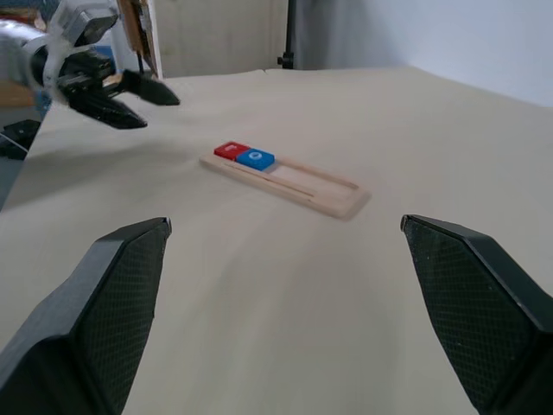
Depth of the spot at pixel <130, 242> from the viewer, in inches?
about 3.0 in
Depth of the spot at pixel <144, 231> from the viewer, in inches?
about 3.4 in
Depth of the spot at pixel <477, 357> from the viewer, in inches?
about 2.7 in
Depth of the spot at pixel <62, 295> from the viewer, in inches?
about 2.4 in
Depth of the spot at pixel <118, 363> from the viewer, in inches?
about 2.6 in
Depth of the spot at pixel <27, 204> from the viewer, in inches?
about 11.4 in
